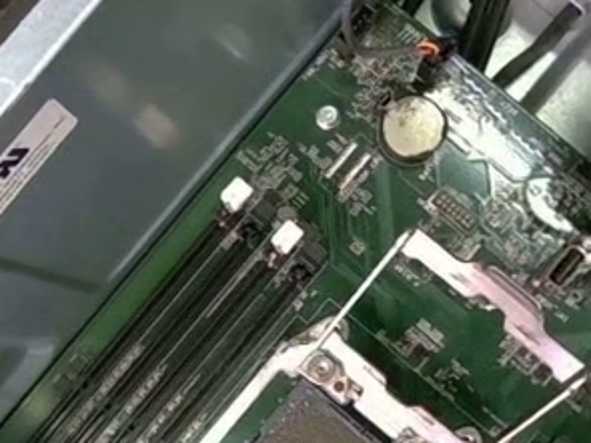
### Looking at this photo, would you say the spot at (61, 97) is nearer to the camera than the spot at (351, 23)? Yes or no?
Yes

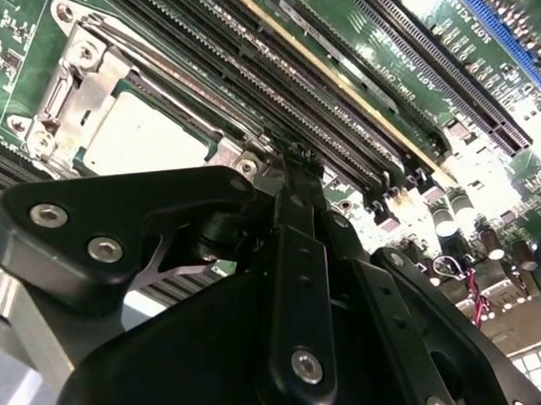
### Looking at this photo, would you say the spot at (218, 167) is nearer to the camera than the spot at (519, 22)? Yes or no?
No

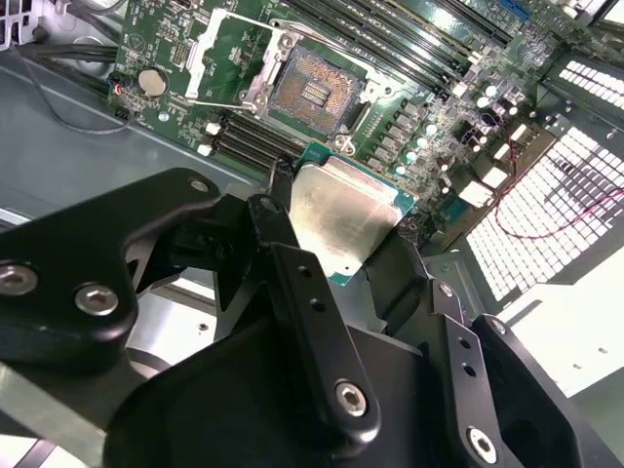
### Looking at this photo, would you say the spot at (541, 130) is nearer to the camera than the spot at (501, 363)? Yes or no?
No

